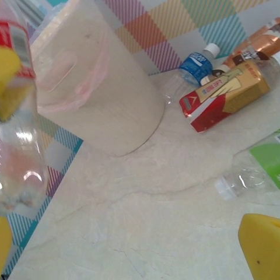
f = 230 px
lateral gap from the gripper to the green-label bottle seen at <274, 164>: 182 millimeters to the right
forward distance from the gripper tips along the gripper's pointing direction to the green-label bottle seen at <274, 164>: 164 millimeters
